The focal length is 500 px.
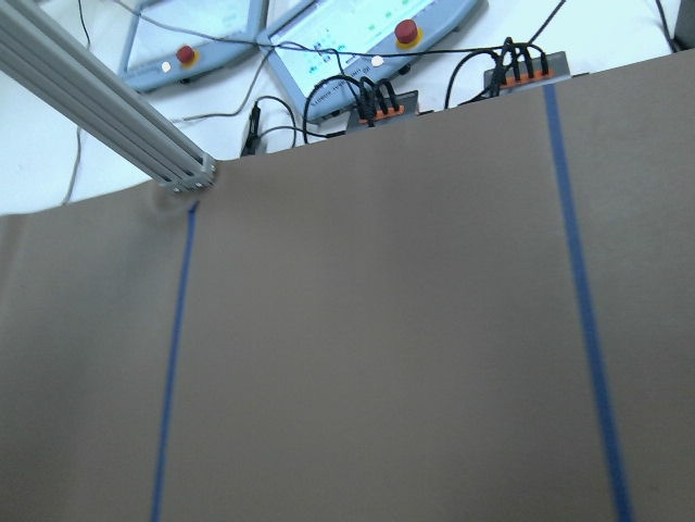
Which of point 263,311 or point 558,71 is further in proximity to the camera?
point 558,71

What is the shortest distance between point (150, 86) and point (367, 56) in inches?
16.21

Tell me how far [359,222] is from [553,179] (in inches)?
7.05

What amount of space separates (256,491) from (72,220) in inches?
17.98

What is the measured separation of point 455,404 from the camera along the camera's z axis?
0.397 m

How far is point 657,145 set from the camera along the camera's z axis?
40.6 cm

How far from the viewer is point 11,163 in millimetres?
997

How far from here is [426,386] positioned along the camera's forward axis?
1.348 feet

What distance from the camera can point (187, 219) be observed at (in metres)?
0.590

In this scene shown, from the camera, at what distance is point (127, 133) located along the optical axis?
503 mm

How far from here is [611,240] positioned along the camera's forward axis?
0.394 meters

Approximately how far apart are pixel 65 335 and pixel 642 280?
61.0cm

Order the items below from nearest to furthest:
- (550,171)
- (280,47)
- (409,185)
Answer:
(550,171), (409,185), (280,47)

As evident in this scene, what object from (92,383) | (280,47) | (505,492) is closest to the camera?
(505,492)

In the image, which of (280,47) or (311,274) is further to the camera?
(280,47)

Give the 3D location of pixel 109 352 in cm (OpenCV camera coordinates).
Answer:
(-27.0, 10.5, 56.5)

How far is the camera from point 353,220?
498 mm

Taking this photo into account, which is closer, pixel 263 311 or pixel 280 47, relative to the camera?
pixel 263 311

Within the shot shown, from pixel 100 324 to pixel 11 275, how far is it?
210mm

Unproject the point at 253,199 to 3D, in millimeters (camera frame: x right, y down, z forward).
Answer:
(-106, -67, 559)

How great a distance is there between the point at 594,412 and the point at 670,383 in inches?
2.12

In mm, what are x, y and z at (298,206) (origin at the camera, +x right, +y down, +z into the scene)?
(-54, -56, 532)

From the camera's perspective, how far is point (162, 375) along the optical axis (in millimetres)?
523
